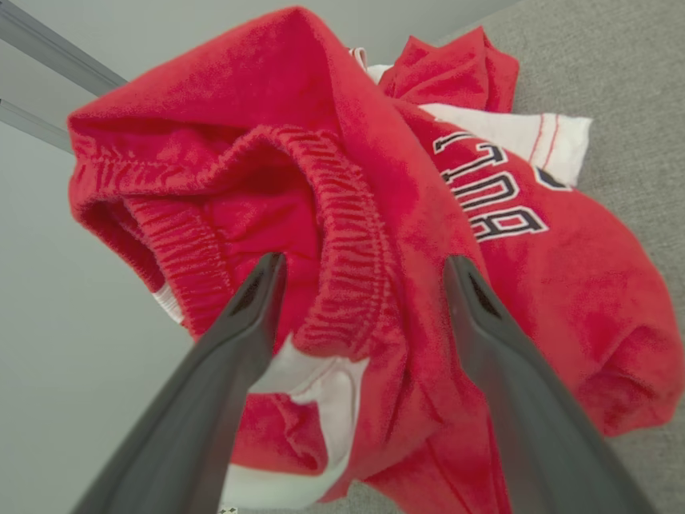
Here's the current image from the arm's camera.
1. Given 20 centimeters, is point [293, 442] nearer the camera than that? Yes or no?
Yes.
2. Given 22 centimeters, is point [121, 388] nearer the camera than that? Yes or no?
No.
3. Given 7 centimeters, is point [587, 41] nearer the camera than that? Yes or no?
No.
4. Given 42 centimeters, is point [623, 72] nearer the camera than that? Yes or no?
Yes.
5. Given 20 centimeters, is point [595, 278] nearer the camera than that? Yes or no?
Yes.
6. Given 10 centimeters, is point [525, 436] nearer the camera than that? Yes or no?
Yes.
